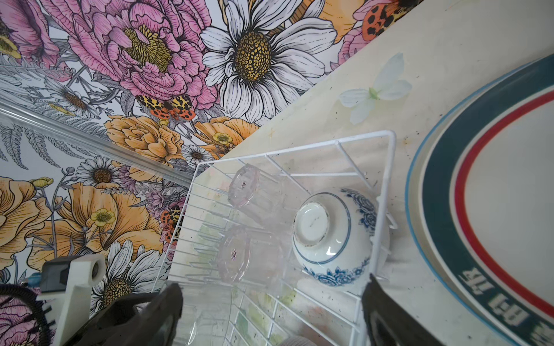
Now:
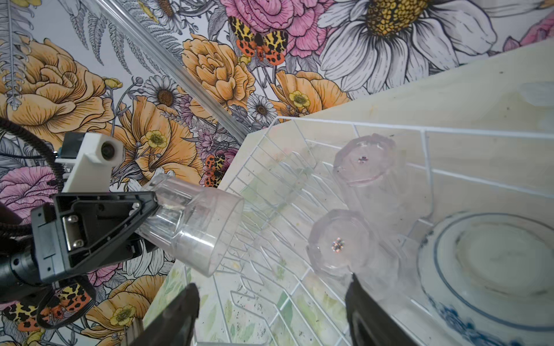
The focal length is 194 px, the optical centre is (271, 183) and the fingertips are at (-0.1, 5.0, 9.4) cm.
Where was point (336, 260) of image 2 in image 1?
[234, 266]
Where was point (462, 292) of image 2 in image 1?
[305, 255]
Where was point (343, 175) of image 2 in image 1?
[233, 201]
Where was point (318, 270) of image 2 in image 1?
[229, 279]
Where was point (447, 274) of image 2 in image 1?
[298, 247]
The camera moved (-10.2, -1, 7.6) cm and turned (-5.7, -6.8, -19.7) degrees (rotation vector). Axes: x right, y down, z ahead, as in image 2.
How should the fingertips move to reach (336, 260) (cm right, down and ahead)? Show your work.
Match in image 1: (234, 266)
Lens distortion: small
Without the rotation = (234, 266) rotated by (5.7, 6.8, 19.7) degrees = (237, 230)
Parallax in x = 237 - 336 = -99 px
Pixels from centre = 237 - 271 = -34 px
Depth = (focal length * move right - pixels from centre * move ahead) / parallax = (194 * (-10.2) - (-34) * 7.6) / (-99) = (-1978.8 - (-258.4)) / (-99) = -1720.4 / (-99) = 17.4 cm
Right of the camera ≈ 5.8 cm
Down from the camera ≈ 6.4 cm
Offset = (right, down, depth) - fingertips = (5.8, 6.4, 17.4) - (-0.1, 5.0, 9.4) = (5.9, 1.4, 8.0) cm
Would closing now pinch that exact spot? no
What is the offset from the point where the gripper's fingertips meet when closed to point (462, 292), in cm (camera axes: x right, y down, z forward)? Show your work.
Match in image 1: (305, 255)
Lens distortion: small
Without the rotation = (305, 255) rotated by (5.7, 6.8, 19.7) degrees = (304, 246)
Parallax in x = 304 - 462 = -158 px
Pixels from centre = 304 - 271 = 33 px
Depth = (focal length * move right - pixels from centre * move ahead) / parallax = (194 * (-10.2) - 33 * 7.6) / (-158) = (-1978.8 - 250.8) / (-158) = -2229.6 / (-158) = 14.1 cm
Right of the camera ≈ 13.9 cm
Down from the camera ≈ 7.4 cm
Offset = (right, down, depth) - fingertips = (13.9, 7.4, 14.1) - (-0.1, 5.0, 9.4) = (14.0, 2.4, 4.7) cm
Would closing now pinch that exact spot? no
